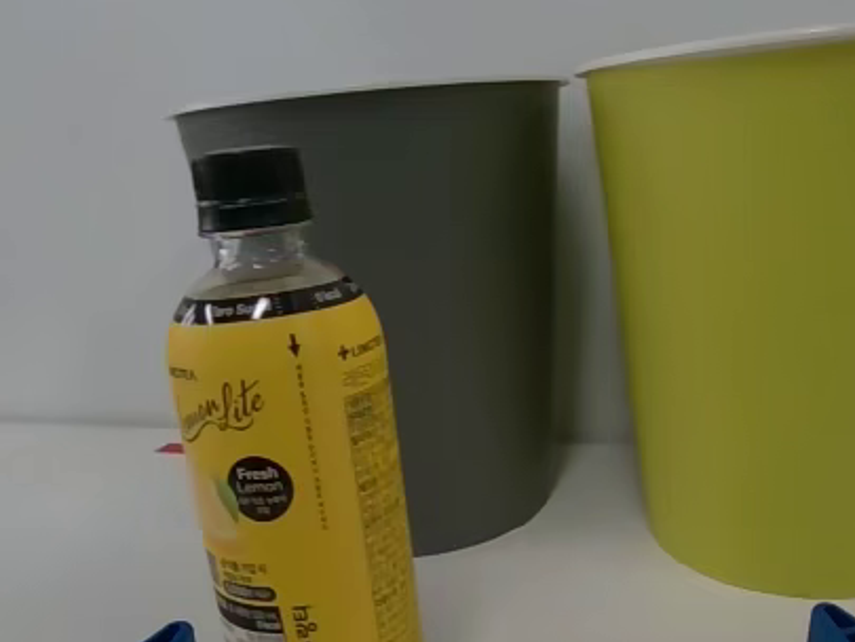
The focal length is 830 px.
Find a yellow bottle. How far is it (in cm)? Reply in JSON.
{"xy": [283, 391], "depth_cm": 22.2}
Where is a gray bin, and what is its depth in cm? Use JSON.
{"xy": [452, 218], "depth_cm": 37.1}
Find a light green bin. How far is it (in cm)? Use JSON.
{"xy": [818, 294], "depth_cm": 31.0}
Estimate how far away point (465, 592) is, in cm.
39.3
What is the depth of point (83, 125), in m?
0.584
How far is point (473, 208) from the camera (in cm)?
37.4
